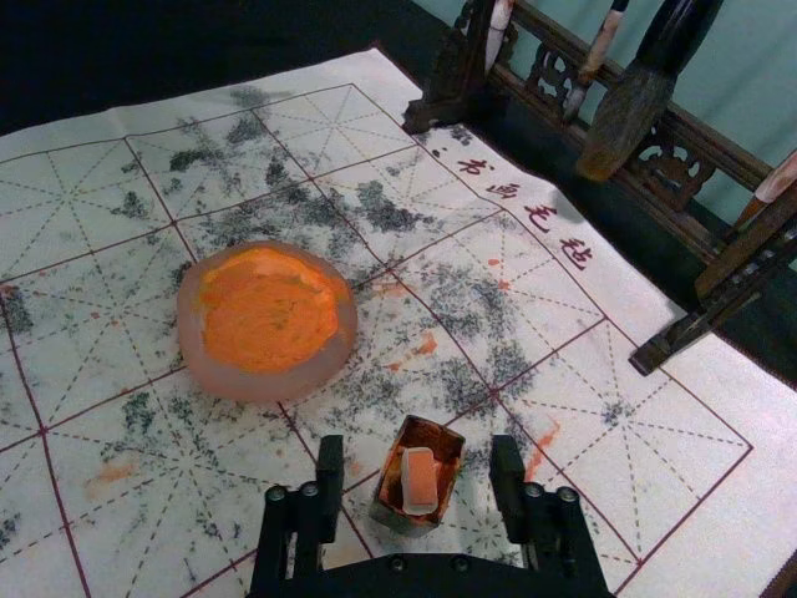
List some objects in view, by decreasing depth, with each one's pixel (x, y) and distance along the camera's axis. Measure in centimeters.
1. calligraphy brush: [499, 18]; 32.7 cm
2. white calligraphy felt mat: [488, 305]; 29.4 cm
3. dark wooden brush rack: [680, 153]; 28.1 cm
4. calligraphy brush: [597, 55]; 27.8 cm
5. calligraphy brush: [628, 111]; 25.9 cm
6. round orange paint dish: [259, 322]; 25.8 cm
7. calligraphy brush: [781, 177]; 22.0 cm
8. orange and white eraser: [419, 485]; 16.6 cm

